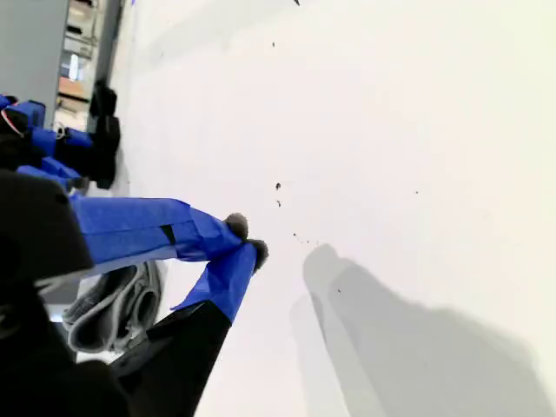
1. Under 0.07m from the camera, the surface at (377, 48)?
No
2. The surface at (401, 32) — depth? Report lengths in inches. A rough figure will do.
About 5in
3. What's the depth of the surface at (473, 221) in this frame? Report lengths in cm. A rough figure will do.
About 10cm
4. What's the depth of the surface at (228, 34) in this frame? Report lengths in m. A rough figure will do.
About 0.27m
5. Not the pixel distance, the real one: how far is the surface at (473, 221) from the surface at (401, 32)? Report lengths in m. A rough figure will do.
About 0.07m
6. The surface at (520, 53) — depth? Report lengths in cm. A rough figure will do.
About 10cm
